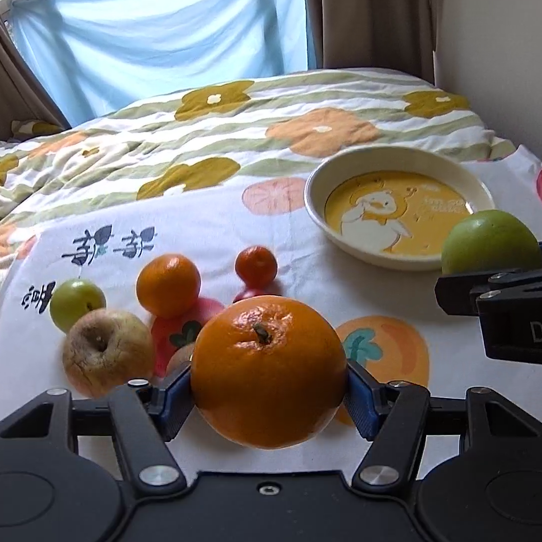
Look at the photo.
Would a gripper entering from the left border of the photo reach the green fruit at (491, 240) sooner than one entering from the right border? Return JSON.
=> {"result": "no"}
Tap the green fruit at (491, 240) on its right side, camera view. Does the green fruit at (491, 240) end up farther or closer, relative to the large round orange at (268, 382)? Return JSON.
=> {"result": "closer"}
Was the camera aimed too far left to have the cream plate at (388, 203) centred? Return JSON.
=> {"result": "yes"}
